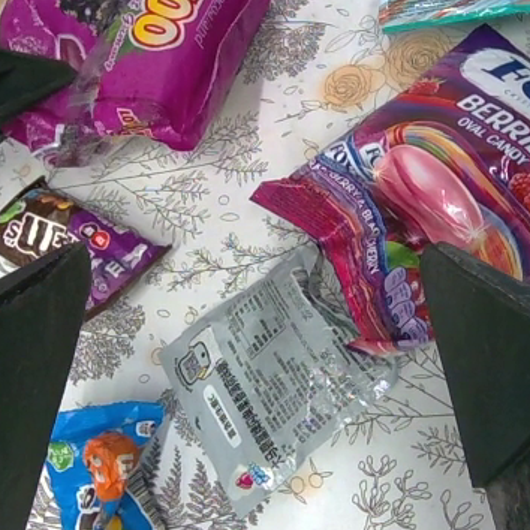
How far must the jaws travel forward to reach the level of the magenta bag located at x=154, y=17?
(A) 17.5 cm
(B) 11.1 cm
(A)
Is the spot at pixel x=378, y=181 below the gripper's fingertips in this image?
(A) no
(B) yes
(A)
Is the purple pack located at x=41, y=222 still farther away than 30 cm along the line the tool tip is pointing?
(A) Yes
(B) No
(B)
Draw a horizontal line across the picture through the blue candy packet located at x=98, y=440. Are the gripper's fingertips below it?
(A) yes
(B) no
(B)
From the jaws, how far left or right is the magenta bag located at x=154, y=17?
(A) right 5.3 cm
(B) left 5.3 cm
(B)
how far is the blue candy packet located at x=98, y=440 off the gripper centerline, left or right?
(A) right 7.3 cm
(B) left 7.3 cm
(B)
